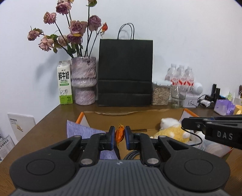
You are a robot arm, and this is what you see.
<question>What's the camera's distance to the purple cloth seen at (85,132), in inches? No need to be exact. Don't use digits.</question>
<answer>Nine inches.</answer>
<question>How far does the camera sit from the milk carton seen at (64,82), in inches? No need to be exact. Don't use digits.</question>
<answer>Twenty-one inches.</answer>
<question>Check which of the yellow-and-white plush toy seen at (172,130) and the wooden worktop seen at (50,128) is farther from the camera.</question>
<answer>The wooden worktop.</answer>
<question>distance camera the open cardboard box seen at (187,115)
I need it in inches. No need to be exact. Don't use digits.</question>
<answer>Thirteen inches.</answer>
